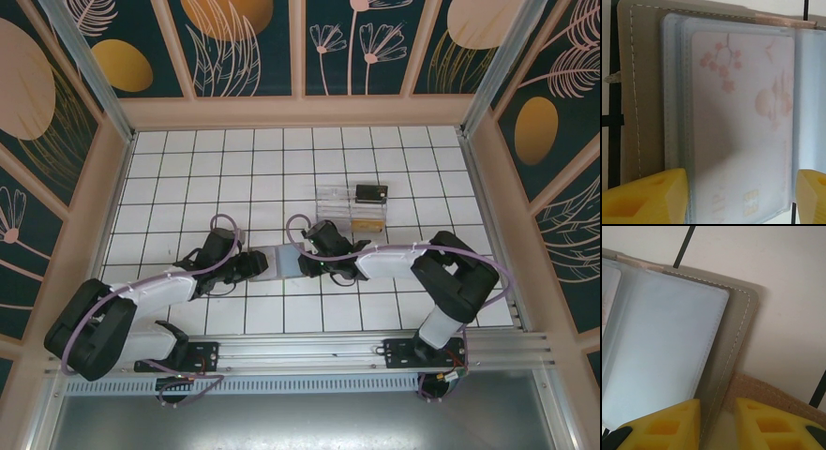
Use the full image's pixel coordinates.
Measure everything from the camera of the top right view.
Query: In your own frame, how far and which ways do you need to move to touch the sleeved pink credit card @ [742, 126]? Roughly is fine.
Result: Travel 0 cm right, 1 cm up and 2 cm forward.
